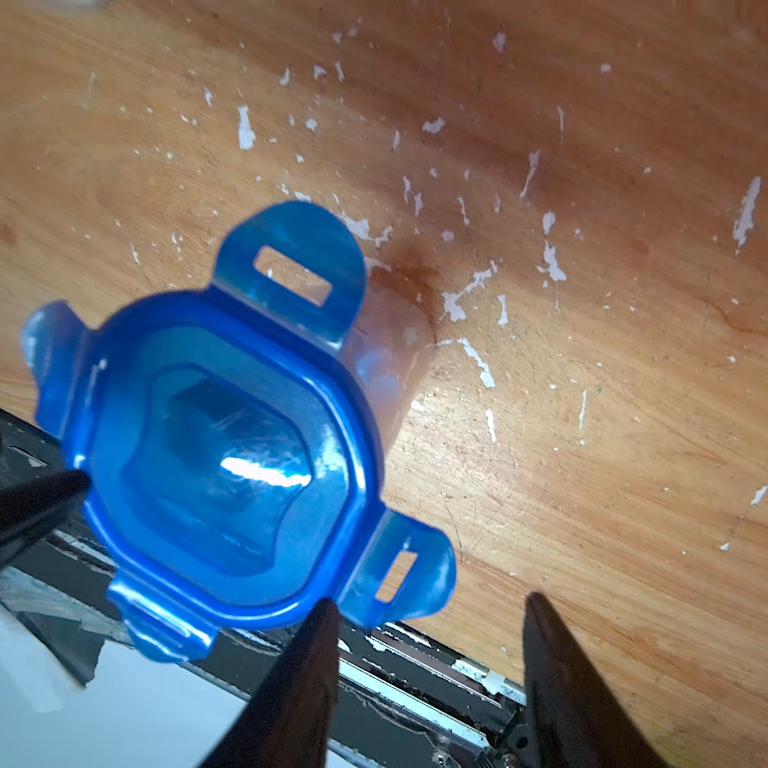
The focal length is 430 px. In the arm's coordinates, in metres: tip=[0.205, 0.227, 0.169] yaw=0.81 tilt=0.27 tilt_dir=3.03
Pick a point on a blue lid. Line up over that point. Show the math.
Blue lid: at (205, 404)
Spot straight below the gripper: (445, 574)
Gap right in the picture ≈ -0.055 m
Gap up in the picture ≈ 0.042 m
Picture right, in the arm's axes = (cos(yaw), sin(yaw)) = (cos(0.81), sin(0.81)) = (0.689, 0.724)
Picture up, in the arm's axes = (-sin(yaw), cos(yaw)) = (-0.724, 0.689)
Move = gap right × picture right + gap up × picture up = -0.055 × (0.689, 0.724) + 0.042 × (-0.724, 0.689) = (-0.068, -0.011) m
New position = tip + move = (0.205, 0.227) + (-0.068, -0.011) = (0.137, 0.216) m
Length of the move = √((-0.068)² + (-0.011)²) = 0.069 m
Already lined up (within 0.02 m)? 0.069 ≥ 0.02, so no
